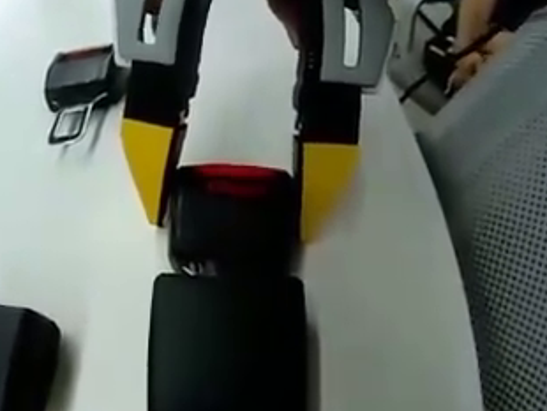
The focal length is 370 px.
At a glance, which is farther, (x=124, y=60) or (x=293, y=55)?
(x=293, y=55)

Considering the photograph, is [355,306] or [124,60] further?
[355,306]

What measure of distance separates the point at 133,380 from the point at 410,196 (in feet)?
0.539

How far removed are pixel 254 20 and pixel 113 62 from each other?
14.2cm

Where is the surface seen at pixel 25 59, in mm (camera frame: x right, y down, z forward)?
(-200, -132, 248)

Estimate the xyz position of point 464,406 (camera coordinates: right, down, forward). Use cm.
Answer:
(8.9, 8.4, 13.3)

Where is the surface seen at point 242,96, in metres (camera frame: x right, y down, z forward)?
(-0.018, -0.069, 0.229)

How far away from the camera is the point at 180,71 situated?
135mm

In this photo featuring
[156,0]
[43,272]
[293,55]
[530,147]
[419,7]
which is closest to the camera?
[156,0]

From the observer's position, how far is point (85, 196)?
6.71 inches

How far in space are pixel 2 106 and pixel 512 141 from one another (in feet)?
1.084

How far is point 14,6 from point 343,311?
48.5 centimetres

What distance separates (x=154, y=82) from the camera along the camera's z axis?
13.4 cm

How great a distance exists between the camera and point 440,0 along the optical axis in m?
0.911

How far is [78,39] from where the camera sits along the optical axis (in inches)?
10.48

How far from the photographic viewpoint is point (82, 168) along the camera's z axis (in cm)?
18.1

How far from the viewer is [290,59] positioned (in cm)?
26.3

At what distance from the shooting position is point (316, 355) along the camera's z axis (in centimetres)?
14.0

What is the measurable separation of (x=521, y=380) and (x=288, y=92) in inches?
8.54

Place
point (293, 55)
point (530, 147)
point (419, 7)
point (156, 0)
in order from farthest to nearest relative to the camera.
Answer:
point (419, 7)
point (293, 55)
point (530, 147)
point (156, 0)

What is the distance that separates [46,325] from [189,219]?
0.228 feet

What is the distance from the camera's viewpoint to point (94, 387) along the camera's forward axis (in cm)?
11.9

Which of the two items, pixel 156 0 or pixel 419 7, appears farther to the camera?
pixel 419 7
